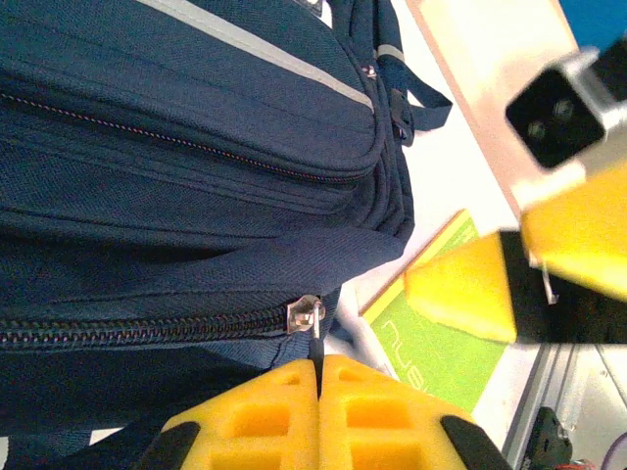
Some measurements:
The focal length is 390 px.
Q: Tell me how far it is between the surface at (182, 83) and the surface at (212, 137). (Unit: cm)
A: 2.2 cm
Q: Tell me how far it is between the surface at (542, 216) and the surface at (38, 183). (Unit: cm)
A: 14.9 cm
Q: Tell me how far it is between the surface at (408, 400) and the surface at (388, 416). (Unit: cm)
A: 0.5 cm
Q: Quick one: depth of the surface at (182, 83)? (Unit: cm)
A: 14.3 cm
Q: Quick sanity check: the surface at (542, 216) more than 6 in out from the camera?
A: no
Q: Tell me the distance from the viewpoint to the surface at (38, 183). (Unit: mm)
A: 121 mm
